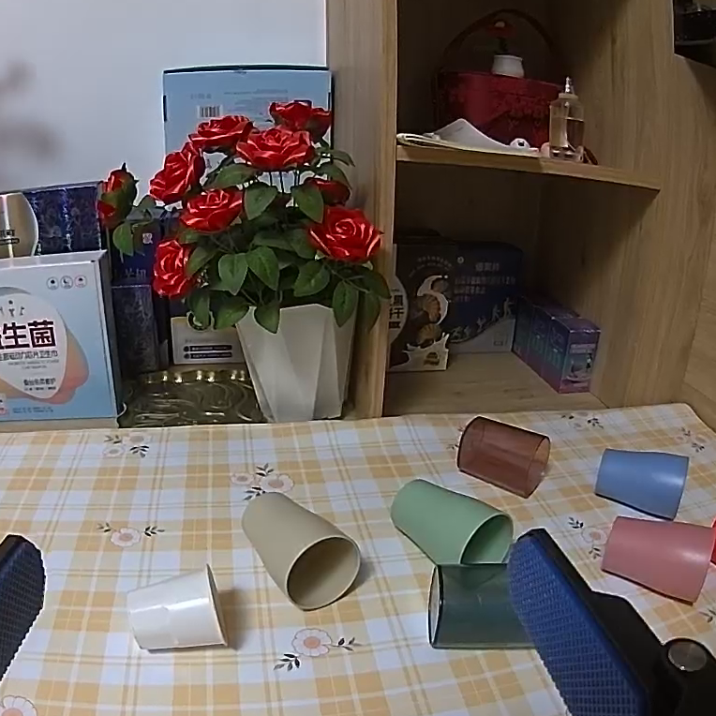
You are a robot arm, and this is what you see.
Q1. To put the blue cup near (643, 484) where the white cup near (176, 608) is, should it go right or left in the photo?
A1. left

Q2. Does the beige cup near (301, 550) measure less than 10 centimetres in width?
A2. yes

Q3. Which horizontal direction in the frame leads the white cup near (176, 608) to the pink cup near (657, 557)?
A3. right

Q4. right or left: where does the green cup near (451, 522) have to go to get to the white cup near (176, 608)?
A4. left

